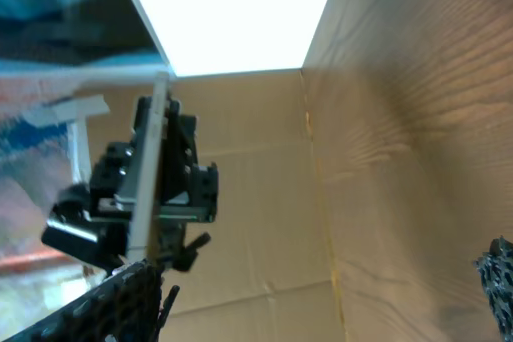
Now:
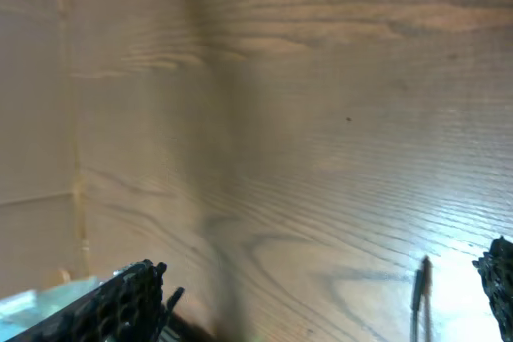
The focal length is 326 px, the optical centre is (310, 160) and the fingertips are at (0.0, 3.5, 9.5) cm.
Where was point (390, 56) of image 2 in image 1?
out of view
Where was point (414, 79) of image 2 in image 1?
out of view
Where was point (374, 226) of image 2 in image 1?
out of view
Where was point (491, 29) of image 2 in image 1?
out of view
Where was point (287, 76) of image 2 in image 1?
[495, 140]
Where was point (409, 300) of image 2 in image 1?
out of view
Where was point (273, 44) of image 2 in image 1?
[471, 111]
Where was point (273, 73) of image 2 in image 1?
[478, 140]
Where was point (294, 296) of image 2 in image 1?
out of view
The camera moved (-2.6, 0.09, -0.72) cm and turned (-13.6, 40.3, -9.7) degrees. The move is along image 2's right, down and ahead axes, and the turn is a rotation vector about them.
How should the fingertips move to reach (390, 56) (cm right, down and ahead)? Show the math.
Same point in image 1: out of view, so can't triangulate
Depth ≈ 24.2 cm
Right of the camera = (x − centre x) × depth ÷ focal length = (390 − 310) × 24.2 ÷ 326 = 5.9 cm
Down from the camera = (y − centre y) × depth ÷ focal length = (56 − 160) × 24.2 ÷ 326 = -7.7 cm
Offset = (right, down, depth) − fingertips = (5.9, -7.7, 24.2) − (0.0, 3.5, 9.5) = (5.9, -11.2, 14.7) cm
Between the fingers? no
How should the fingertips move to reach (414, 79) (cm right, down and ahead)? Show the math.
Same point in image 1: out of view, so can't triangulate
Depth ≈ 23.3 cm
Right of the camera = (x − centre x) × depth ÷ focal length = (414 − 310) × 23.3 ÷ 326 = 7.4 cm
Down from the camera = (y − centre y) × depth ÷ focal length = (79 − 160) × 23.3 ÷ 326 = -5.8 cm
Offset = (right, down, depth) − fingertips = (7.4, -5.8, 23.3) − (0.0, 3.5, 9.5) = (7.4, -9.3, 13.8) cm
Between the fingers? no
